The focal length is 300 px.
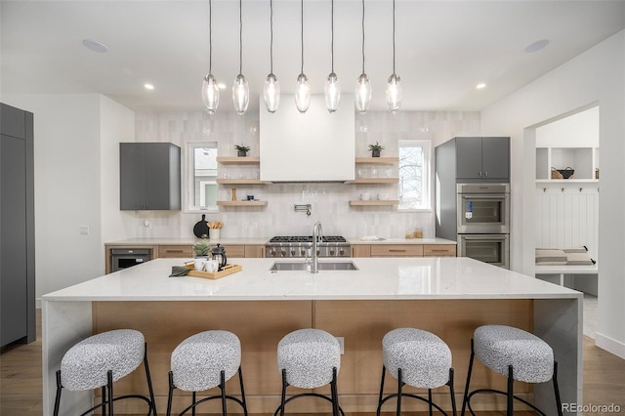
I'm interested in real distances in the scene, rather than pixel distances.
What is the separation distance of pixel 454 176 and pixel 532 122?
1.05m

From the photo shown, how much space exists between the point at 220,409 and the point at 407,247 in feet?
9.26

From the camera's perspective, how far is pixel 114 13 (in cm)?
235

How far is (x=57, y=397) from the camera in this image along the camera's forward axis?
151 cm

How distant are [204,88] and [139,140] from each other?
336 centimetres

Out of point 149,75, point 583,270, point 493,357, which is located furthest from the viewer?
point 583,270

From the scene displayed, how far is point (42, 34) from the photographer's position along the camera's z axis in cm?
263

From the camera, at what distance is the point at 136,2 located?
2229 millimetres

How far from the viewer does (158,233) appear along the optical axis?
4660 mm

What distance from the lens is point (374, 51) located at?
2.90m

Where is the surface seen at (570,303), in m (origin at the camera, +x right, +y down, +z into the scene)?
(1.44, 0.53, 1.70)

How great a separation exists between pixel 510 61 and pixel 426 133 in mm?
1637

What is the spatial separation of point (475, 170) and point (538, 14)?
1.95 m

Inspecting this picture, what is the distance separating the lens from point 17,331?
2.90 meters

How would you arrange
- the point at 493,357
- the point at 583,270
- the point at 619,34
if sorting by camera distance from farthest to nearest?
1. the point at 583,270
2. the point at 619,34
3. the point at 493,357

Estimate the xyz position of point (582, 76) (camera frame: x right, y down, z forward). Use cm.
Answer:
(267, -130, 300)

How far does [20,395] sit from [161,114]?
3720 millimetres

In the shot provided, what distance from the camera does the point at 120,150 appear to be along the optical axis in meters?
4.29

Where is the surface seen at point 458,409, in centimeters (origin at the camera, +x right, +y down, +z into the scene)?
(97, 133, 201)

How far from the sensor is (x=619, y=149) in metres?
2.69

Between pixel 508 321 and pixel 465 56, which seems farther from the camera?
pixel 465 56

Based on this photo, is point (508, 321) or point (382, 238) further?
point (382, 238)

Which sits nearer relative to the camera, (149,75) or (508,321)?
(508,321)
